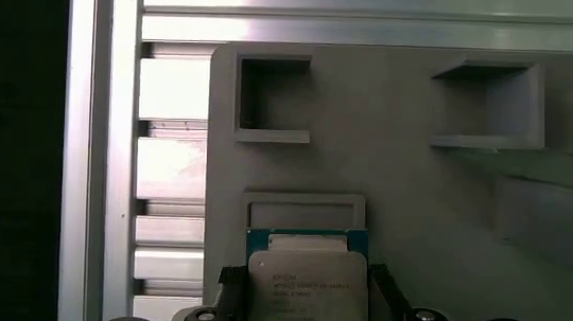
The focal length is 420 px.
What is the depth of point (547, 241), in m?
0.17
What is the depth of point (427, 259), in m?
0.20
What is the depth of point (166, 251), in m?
0.21
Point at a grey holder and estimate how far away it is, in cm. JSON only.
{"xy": [493, 110], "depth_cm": 19.7}
